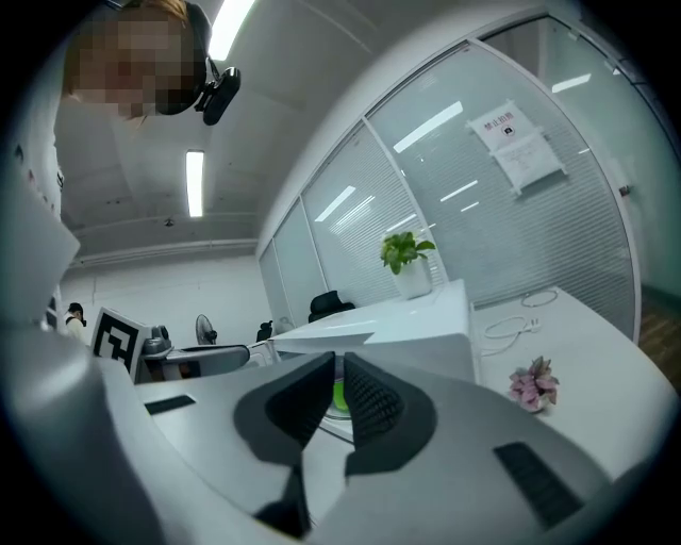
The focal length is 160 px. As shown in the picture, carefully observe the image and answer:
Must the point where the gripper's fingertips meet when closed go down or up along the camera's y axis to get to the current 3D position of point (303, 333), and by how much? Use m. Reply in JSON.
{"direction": "down", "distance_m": 0.077}

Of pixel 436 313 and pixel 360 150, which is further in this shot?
pixel 360 150

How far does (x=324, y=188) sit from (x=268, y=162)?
175.4 centimetres

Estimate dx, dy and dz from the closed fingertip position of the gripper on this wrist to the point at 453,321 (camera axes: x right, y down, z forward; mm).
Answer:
(102, -11, 11)

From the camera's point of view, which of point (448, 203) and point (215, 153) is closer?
point (448, 203)

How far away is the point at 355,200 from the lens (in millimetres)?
1252

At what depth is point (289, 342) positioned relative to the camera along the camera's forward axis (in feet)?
1.04

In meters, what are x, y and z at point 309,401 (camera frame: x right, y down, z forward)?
(-0.018, 0.067, 0.069)

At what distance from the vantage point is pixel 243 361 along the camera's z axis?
174mm

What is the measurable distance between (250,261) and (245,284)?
1.788 feet

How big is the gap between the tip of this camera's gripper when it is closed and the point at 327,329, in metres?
0.19

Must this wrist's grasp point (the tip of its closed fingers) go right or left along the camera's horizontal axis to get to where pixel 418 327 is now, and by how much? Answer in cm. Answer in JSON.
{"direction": "right", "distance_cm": 7.9}

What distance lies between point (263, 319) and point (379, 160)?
3367mm

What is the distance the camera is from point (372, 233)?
1.18 meters

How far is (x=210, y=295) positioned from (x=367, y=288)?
3.21 m

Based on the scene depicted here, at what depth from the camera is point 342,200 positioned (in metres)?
1.36

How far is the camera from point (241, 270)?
123.25 inches

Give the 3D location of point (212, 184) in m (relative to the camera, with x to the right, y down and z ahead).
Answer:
(-2.386, -1.612, 2.230)

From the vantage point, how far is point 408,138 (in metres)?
0.86

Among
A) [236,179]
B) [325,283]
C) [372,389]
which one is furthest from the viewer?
[236,179]

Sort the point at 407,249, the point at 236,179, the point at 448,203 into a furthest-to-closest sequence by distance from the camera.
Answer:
the point at 236,179 > the point at 448,203 > the point at 407,249

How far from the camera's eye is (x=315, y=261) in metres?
1.75

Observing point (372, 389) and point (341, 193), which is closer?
point (372, 389)

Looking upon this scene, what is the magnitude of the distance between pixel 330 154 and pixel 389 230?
1016mm

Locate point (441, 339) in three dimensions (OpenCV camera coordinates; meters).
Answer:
(0.073, 0.050, 0.104)

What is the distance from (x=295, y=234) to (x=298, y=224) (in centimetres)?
16.0

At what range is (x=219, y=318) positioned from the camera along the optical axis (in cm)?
265.6
